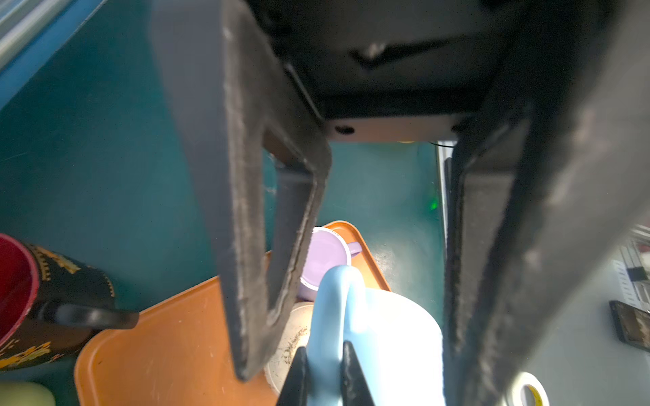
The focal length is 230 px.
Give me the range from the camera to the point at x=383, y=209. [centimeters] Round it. 43 cm
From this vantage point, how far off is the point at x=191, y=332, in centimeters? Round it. 28 cm
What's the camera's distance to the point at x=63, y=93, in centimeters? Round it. 35 cm
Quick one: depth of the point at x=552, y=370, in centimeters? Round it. 41 cm
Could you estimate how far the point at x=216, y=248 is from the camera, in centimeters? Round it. 6 cm
